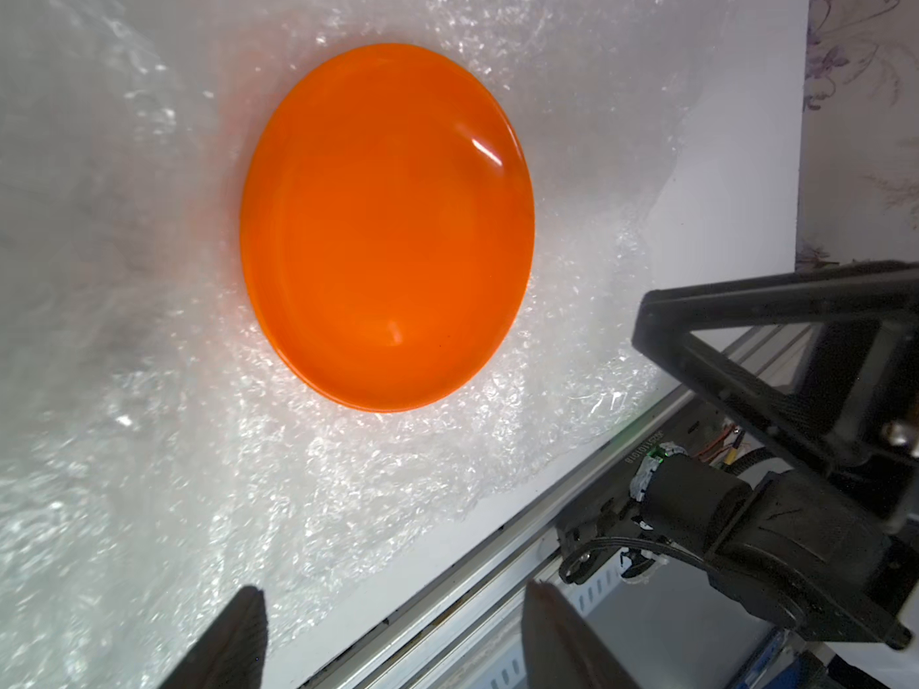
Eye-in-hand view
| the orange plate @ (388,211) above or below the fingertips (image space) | Above |
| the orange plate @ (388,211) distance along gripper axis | 15.1 cm |
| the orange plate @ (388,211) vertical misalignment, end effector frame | Up: 5.1 cm |
